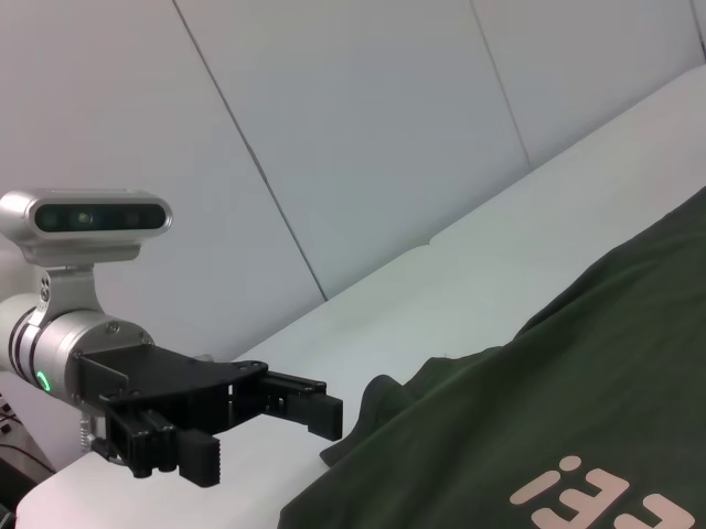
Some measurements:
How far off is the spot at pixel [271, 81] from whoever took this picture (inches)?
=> 33.9 inches
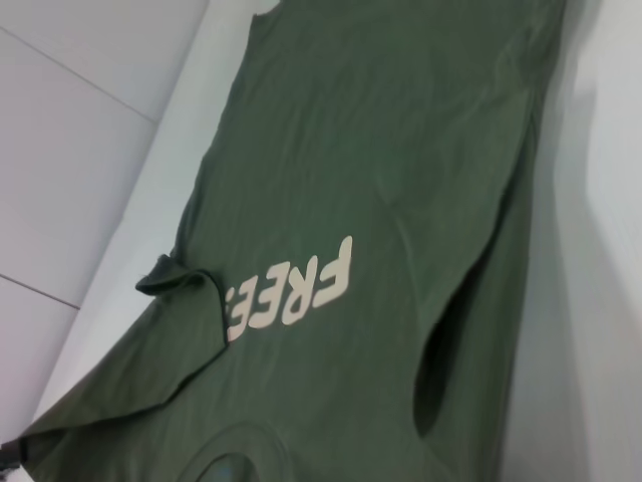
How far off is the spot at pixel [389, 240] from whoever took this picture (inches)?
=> 14.9 inches
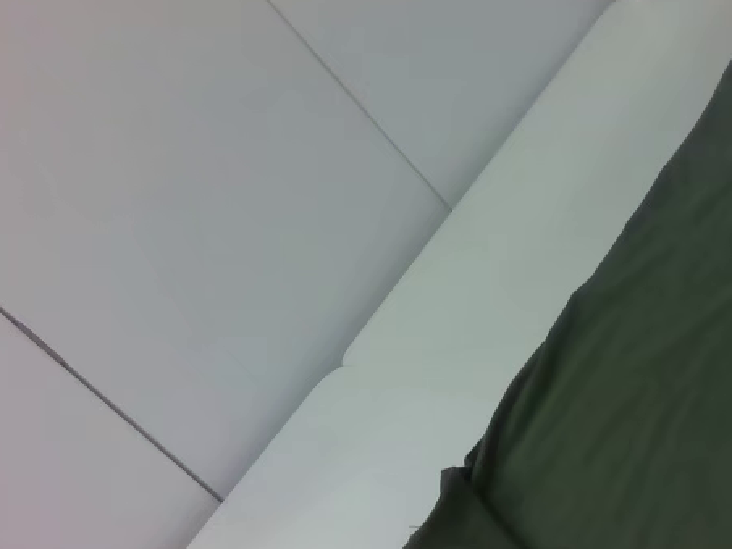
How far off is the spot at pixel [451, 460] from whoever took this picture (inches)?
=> 24.6 inches
